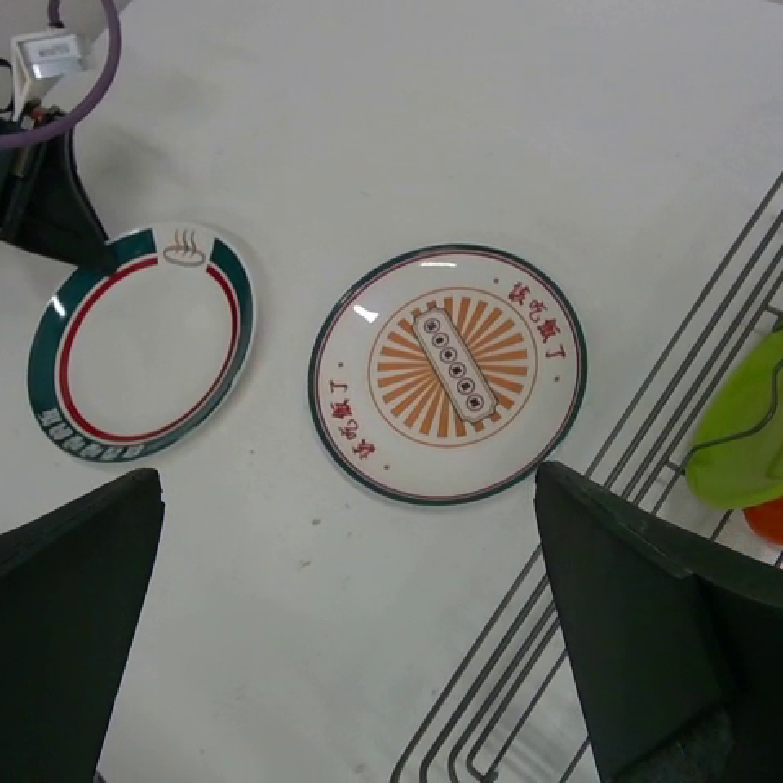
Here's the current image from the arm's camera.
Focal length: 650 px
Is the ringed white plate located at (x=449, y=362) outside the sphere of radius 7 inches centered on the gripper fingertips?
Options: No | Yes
Yes
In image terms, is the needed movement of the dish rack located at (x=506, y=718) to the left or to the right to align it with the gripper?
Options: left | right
left
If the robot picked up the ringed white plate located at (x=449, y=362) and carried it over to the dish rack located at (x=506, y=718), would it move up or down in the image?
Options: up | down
down
